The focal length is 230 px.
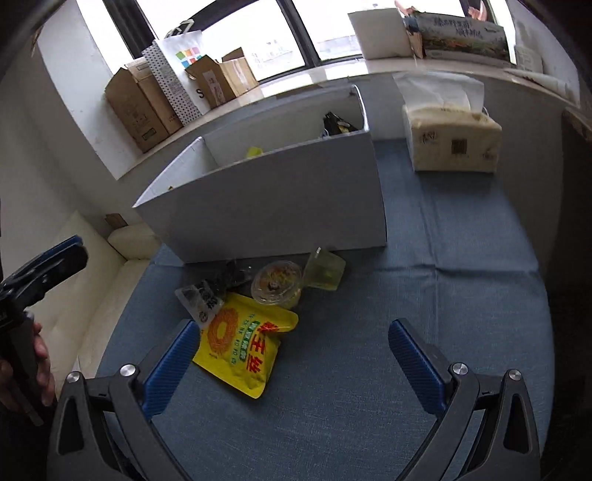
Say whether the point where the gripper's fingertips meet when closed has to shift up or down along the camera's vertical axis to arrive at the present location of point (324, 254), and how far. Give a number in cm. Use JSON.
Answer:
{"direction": "up", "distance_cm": 3.8}

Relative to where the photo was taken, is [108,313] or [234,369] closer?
[234,369]

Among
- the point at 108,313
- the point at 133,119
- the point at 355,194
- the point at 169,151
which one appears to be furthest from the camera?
the point at 108,313

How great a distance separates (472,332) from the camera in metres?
0.13

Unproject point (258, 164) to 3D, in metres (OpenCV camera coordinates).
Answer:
(-0.026, -0.072, 0.166)

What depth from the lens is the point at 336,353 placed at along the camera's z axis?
167mm

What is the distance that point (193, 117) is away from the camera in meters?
0.68

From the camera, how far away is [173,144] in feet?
1.63

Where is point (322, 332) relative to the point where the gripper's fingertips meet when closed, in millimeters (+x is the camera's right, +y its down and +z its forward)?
(24, 28, 54)

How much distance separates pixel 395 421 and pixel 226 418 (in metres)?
0.14

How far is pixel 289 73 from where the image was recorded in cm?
70.2

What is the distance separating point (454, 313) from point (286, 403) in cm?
15.2

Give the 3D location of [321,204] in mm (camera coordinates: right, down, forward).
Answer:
(25, -43, 188)

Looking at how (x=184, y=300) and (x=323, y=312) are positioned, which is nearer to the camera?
(x=323, y=312)

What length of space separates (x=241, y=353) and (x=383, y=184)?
258mm

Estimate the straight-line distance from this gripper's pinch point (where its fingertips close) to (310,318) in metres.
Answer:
0.07

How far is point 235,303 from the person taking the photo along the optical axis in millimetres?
221

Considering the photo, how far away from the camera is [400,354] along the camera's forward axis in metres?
0.09

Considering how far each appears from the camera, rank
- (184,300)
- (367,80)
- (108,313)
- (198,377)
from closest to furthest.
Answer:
(198,377) → (184,300) → (367,80) → (108,313)

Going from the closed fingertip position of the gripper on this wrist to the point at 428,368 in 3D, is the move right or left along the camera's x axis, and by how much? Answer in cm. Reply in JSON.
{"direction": "right", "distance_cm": 5.0}

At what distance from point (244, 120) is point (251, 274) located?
10.06 inches

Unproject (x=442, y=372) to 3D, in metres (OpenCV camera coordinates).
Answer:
(0.054, 0.042, 0.061)

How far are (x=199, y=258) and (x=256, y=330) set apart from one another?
167 millimetres

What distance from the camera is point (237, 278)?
0.25 metres

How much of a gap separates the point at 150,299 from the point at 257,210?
0.24 m

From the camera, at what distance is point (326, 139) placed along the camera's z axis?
14.1 centimetres

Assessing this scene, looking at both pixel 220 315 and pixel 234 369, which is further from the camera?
pixel 220 315
